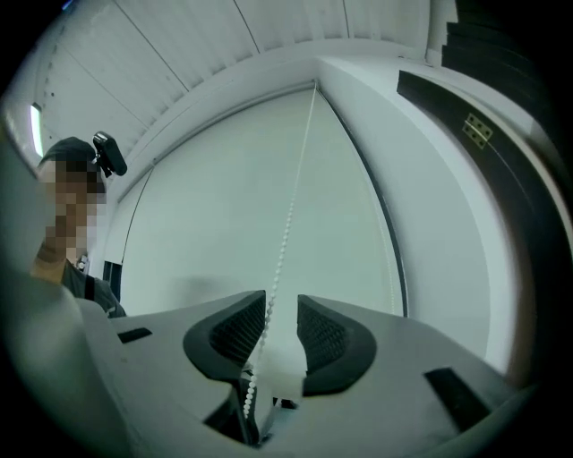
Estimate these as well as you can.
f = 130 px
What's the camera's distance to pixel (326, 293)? Somewhere near 29.5 centimetres.
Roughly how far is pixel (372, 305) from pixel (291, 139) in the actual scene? Just about 62.3 centimetres.
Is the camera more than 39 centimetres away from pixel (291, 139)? Yep.
